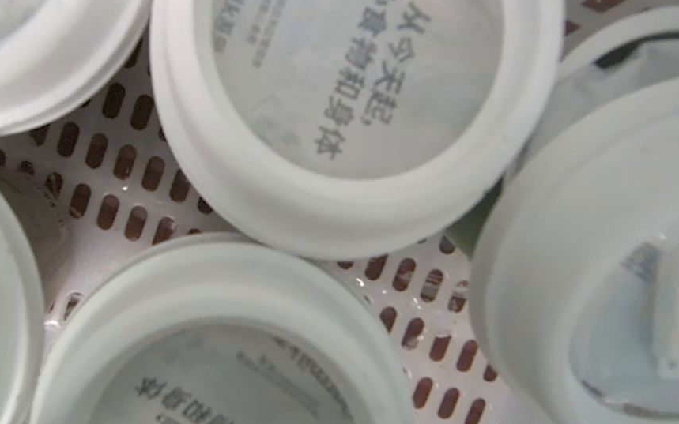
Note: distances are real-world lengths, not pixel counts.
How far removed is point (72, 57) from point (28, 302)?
43 mm

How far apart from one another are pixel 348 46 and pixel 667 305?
0.246ft

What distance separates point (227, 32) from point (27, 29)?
3.4 centimetres

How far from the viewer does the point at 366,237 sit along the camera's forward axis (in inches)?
3.85

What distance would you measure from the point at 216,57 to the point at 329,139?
0.03 meters

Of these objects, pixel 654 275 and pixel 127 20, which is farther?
pixel 654 275

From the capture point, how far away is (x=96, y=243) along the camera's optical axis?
159 mm

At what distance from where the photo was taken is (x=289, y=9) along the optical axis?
0.09 m

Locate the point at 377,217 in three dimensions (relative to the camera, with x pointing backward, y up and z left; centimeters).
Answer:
(-9.5, -0.1, -0.5)

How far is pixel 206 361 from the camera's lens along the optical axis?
0.302 feet

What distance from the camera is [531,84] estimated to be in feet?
0.31

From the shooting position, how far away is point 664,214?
0.312 feet

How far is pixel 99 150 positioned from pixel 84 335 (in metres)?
0.09

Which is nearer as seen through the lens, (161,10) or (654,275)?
(161,10)

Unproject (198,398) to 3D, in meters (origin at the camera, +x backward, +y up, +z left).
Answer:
(-0.094, -0.031, 0.026)

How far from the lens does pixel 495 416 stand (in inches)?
7.65

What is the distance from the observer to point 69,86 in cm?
8.6

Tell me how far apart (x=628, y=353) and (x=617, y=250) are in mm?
29

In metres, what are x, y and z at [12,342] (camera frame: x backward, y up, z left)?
(-0.088, -0.022, 0.059)

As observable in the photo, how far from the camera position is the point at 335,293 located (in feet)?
0.32
